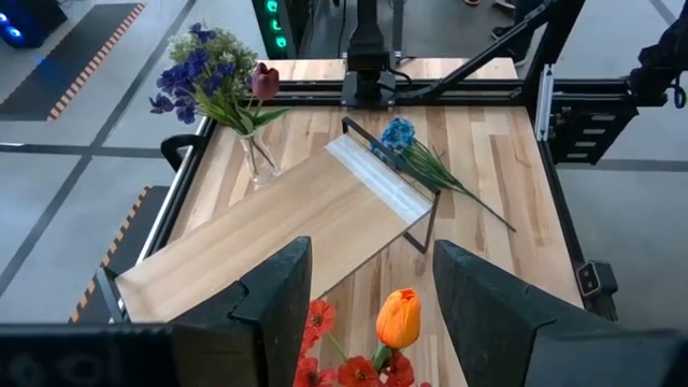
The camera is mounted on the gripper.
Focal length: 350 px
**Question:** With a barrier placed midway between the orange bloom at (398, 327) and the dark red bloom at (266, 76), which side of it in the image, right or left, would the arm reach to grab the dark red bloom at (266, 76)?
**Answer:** left

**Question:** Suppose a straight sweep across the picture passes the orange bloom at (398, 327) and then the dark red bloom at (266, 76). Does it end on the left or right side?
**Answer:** left

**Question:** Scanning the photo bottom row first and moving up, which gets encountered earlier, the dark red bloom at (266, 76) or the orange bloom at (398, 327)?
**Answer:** the orange bloom

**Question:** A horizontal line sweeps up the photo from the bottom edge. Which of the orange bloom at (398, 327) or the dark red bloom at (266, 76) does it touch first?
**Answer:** the orange bloom

